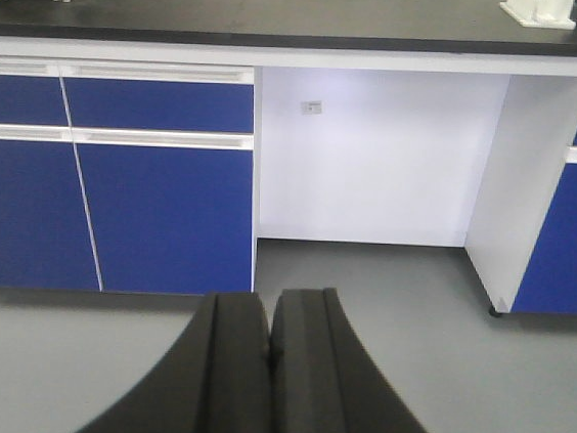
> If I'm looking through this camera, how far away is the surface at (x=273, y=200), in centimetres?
roughly 152.6 cm
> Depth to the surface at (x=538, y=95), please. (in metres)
roughly 1.162 m
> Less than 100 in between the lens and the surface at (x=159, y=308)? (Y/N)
Y
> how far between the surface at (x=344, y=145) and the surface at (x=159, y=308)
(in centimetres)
roughly 67.5 cm
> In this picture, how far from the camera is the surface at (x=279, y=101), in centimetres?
roughly 135.1 cm
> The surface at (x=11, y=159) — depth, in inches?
roughly 43.4 in
